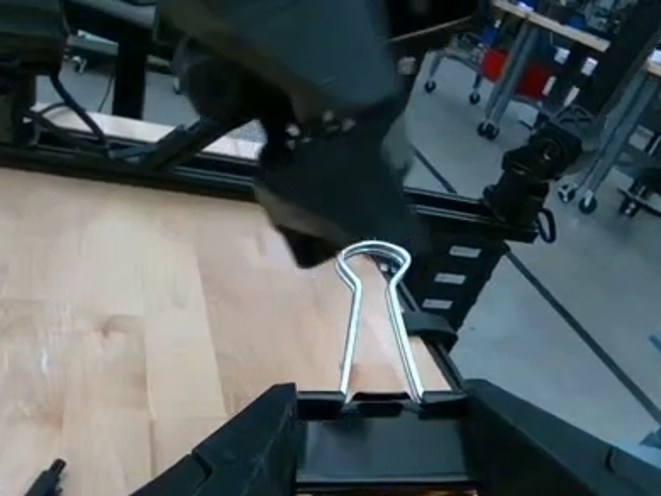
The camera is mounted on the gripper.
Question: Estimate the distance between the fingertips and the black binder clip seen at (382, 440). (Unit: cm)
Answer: 1.3

